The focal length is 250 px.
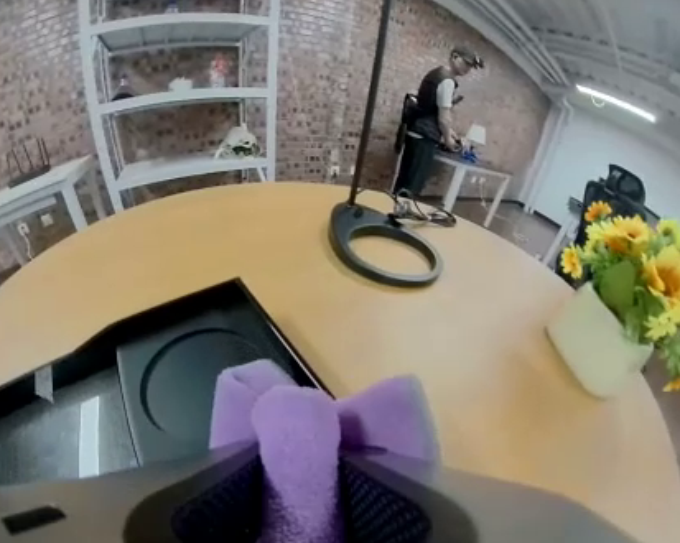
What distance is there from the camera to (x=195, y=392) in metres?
0.12

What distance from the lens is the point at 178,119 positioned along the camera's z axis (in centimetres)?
153.8

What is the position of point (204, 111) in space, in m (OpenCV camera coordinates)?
(-0.969, -1.276, 1.618)

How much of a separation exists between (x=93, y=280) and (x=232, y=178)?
204.0 centimetres

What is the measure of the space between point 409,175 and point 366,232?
2.20 metres

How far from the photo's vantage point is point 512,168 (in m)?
4.10

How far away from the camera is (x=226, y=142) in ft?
4.69

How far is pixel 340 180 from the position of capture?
8.550 ft

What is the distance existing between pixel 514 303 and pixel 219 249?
0.39 meters

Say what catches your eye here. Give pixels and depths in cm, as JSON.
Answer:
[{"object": "purple fleece cloth", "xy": [298, 450], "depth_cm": 7.6}]

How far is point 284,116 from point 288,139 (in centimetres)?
20.4

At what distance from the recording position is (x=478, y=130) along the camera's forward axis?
247.9 cm

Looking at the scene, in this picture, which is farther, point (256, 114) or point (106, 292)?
point (256, 114)

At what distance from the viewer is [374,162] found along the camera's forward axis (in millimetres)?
2695

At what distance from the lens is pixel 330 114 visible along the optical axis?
2.19 metres

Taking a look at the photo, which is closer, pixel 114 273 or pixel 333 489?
pixel 333 489

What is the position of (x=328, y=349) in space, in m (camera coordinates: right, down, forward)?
(-0.008, 0.063, 0.192)

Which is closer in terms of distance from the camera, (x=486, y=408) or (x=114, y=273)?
(x=486, y=408)
